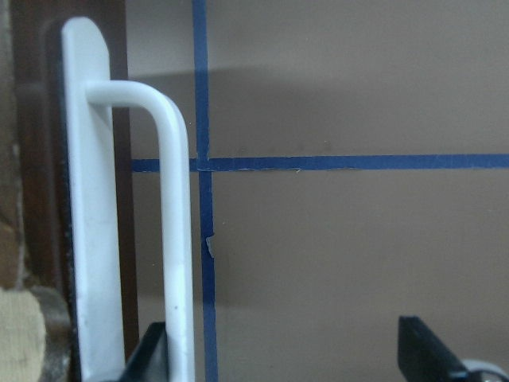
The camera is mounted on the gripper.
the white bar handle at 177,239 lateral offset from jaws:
Left 4.2 cm
